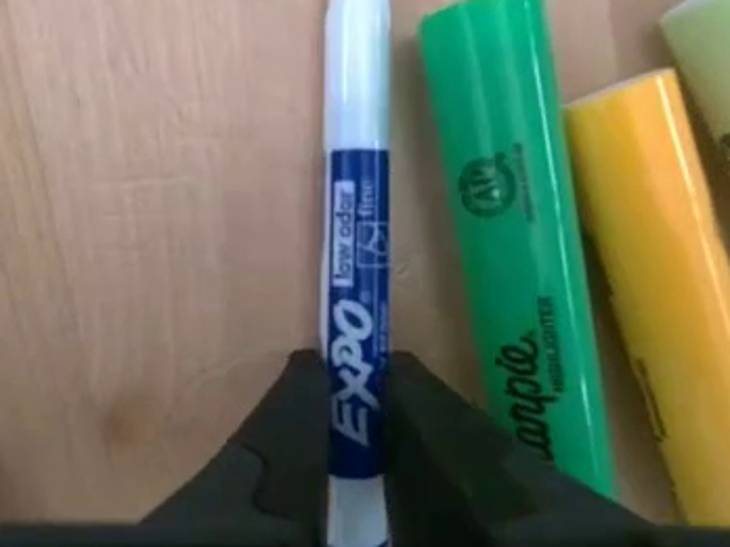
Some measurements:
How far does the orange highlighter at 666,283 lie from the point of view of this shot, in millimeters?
96
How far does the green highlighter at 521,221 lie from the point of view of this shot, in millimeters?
87
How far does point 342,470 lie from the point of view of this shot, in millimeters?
94
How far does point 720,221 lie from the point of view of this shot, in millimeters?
113
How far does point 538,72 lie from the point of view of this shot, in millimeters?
85
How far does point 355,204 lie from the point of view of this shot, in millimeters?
92
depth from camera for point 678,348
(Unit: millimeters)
98
